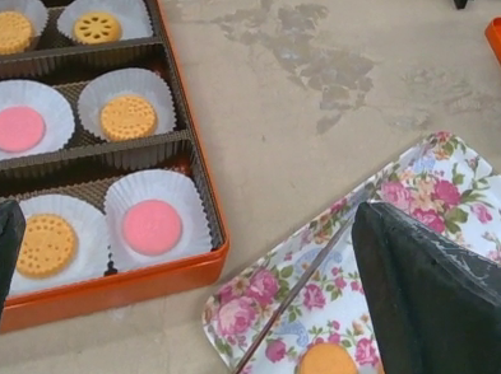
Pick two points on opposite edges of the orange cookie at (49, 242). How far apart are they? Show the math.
Real size ≈ 4.5 cm
Edge pixels: (41, 276), (56, 215)
Size in the image = √((56 − 41)² + (276 − 215)²) = 63 px
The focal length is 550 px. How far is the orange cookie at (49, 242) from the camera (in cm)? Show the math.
Depth = focal length × real size / size in the image = 550 × 4.5 / 63 = 39.3 cm
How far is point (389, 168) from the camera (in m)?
0.478
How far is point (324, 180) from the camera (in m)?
0.480
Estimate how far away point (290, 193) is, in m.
0.467
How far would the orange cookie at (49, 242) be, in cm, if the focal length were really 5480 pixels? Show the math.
Depth = focal length × real size / size in the image = 5480 × 4.5 / 63 = 391.4 cm
